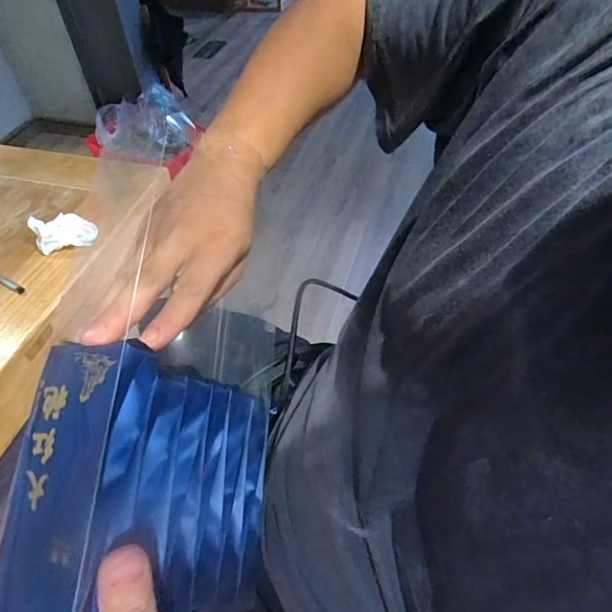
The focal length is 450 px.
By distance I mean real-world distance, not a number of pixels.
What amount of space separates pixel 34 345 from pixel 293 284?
1.119 m

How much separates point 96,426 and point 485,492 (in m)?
0.177

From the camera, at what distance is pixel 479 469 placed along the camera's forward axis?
0.704 ft

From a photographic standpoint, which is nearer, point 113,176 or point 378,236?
point 113,176

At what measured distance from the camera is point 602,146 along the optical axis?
0.654 feet

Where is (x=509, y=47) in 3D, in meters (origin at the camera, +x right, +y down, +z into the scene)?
(0.116, -0.149, 0.263)

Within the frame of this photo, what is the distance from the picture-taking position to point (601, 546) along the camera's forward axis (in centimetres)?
16.7

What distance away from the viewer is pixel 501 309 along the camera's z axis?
21.9 centimetres

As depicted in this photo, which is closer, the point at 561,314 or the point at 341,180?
the point at 561,314

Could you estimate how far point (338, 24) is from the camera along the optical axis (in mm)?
369

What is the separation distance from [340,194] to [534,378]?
6.152 feet

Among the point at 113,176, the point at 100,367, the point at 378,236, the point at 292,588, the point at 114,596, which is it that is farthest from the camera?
the point at 378,236

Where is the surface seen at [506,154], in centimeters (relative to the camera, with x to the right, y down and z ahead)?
(10.8, -8.3, 25.0)

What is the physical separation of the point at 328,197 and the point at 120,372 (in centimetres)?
185.6

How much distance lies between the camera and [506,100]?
0.852 feet

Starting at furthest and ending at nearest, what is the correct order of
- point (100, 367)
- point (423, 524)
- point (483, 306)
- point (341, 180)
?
point (341, 180) → point (423, 524) → point (483, 306) → point (100, 367)

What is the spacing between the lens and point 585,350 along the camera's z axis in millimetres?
178

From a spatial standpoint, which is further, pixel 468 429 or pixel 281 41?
pixel 281 41

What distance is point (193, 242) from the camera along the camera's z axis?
0.270 metres

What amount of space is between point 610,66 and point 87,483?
309 mm

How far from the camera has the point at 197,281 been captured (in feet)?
0.848

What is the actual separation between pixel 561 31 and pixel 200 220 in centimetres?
22.4

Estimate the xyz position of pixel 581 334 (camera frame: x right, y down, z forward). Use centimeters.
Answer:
(10.3, 1.0, 18.0)
